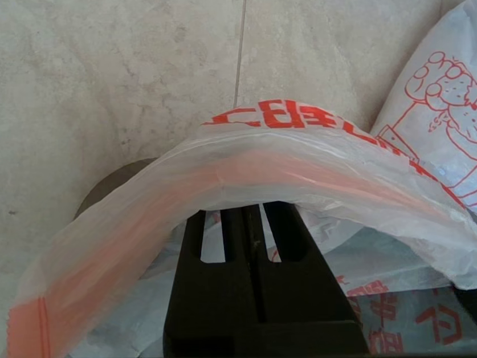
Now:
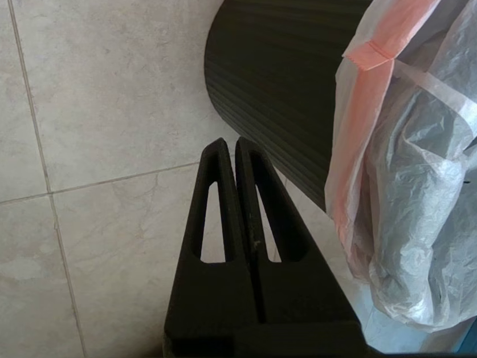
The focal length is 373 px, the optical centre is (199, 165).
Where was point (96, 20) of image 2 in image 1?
out of view
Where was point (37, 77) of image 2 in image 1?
out of view
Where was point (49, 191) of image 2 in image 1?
out of view
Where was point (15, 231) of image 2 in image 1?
out of view
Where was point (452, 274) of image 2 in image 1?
out of view
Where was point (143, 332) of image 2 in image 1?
out of view
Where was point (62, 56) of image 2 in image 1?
out of view
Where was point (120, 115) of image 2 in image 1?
out of view
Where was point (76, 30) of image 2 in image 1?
out of view
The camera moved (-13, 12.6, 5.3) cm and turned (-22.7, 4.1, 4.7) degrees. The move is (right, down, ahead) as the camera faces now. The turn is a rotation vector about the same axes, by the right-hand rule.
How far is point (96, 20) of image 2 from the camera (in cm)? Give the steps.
In image 1: out of view, so can't triangulate
Estimated depth ≈ 32.5 cm
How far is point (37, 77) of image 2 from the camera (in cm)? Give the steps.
In image 1: out of view, so can't triangulate
Estimated depth ≈ 32.5 cm
